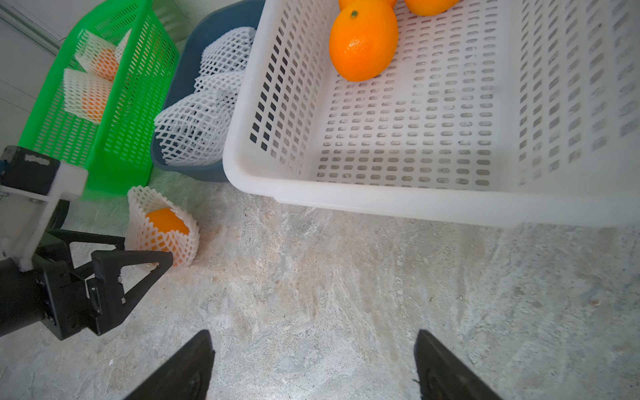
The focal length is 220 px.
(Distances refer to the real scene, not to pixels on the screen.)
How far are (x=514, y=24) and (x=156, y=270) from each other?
0.46m

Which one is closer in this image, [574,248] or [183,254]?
[574,248]

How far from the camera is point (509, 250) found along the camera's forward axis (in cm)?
19.3

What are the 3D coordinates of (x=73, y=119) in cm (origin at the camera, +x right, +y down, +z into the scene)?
(-49.3, -18.1, 46.8)

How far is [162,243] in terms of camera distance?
0.28m

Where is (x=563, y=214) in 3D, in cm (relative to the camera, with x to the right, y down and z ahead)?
(12.1, 0.1, 10.7)

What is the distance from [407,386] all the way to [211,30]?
0.50 metres

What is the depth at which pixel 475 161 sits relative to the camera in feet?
0.70

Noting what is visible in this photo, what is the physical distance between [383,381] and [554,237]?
0.18 m

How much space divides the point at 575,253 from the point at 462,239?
0.08m

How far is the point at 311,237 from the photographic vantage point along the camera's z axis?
262 millimetres

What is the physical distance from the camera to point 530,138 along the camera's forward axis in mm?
182

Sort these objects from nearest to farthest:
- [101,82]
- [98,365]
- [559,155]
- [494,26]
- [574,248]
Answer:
1. [559,155]
2. [574,248]
3. [494,26]
4. [98,365]
5. [101,82]

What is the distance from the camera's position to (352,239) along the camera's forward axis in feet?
0.80

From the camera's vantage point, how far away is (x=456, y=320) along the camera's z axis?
0.19 metres

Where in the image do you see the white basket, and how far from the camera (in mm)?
(381, 204), 140 mm

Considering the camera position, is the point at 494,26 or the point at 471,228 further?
the point at 494,26

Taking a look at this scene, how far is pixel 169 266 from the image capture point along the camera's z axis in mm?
276
